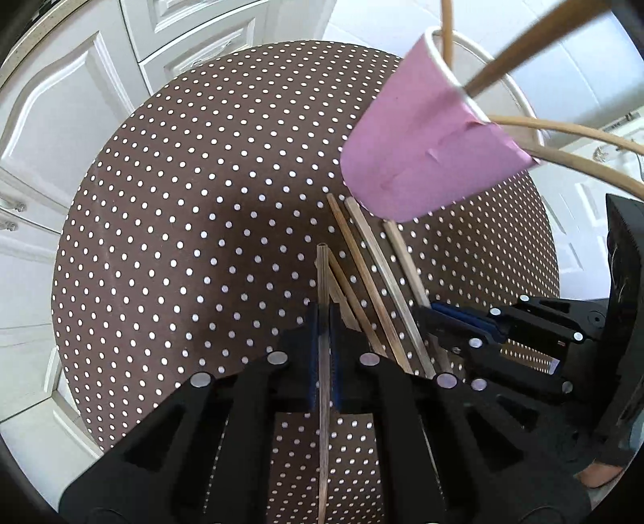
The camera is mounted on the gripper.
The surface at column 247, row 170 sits 14.3 centimetres from the camera.
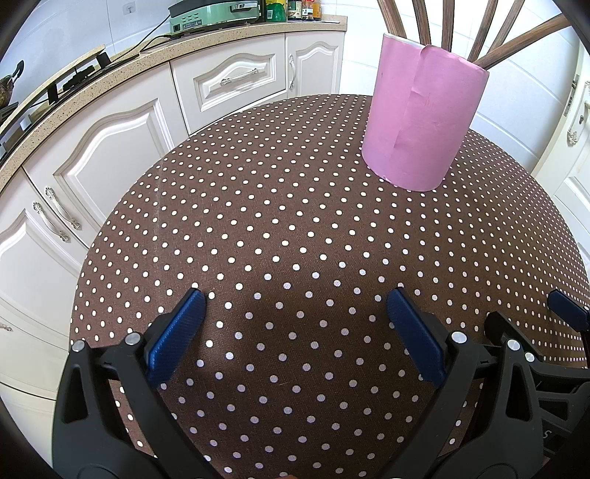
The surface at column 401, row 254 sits 13.3 centimetres from the camera.
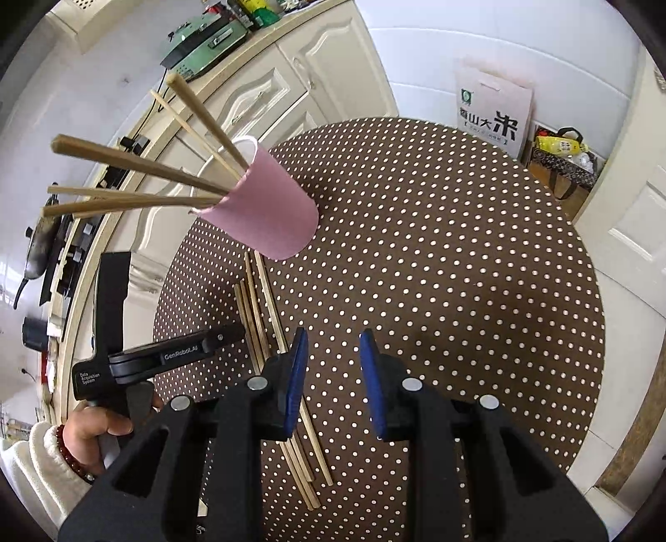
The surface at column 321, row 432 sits 18.9 centimetres from the camera.
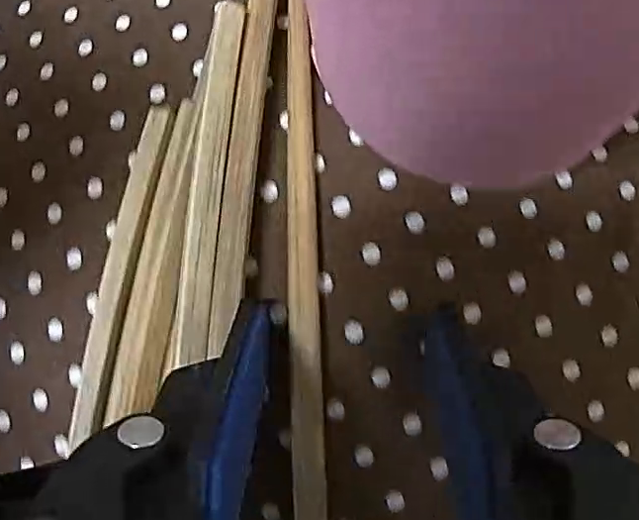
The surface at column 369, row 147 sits 13.4 centimetres from the camera.
